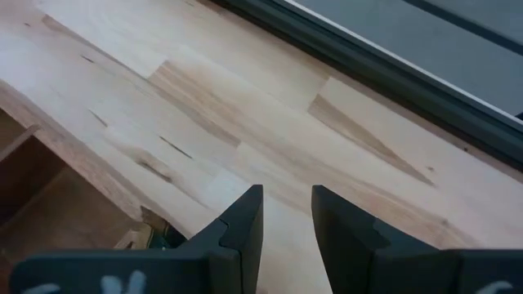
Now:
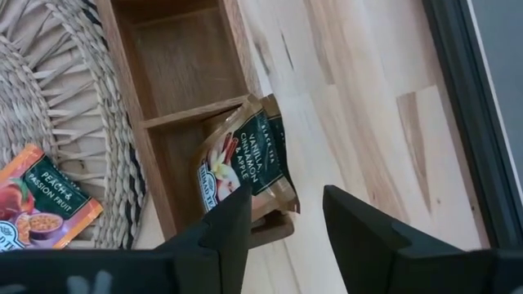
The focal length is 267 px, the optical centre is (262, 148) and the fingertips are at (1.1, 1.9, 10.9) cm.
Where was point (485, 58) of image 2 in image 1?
[350, 32]
